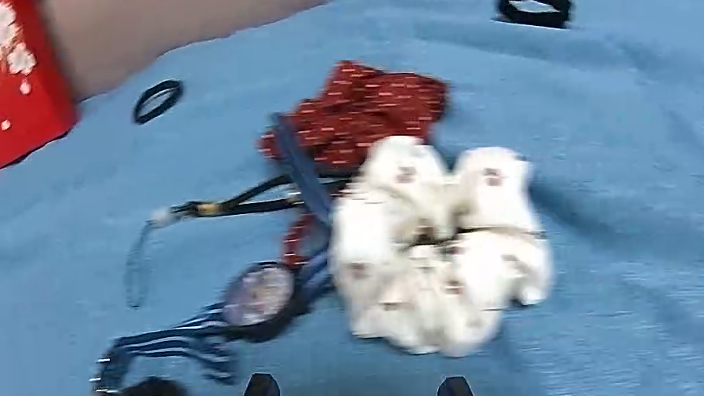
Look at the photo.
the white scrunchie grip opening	80 mm
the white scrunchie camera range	177 mm
